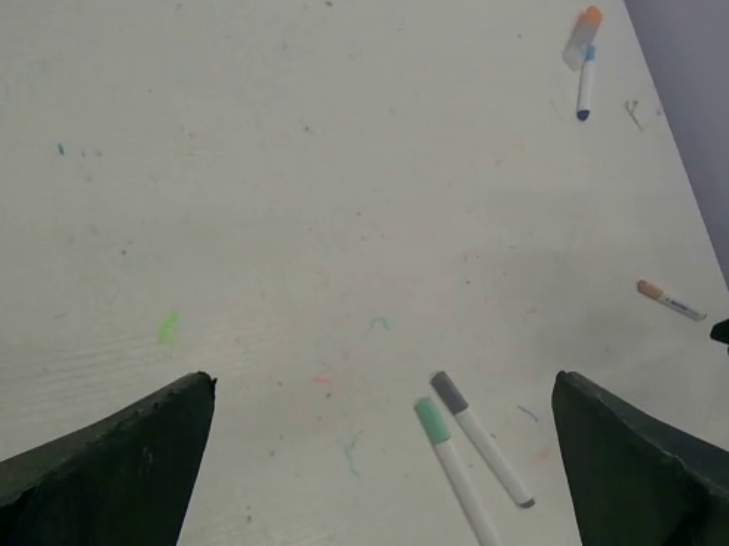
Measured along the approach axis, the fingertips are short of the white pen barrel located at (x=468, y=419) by 13 cm.
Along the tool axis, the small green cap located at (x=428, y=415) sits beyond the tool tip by 12 cm.
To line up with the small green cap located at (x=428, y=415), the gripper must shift right.
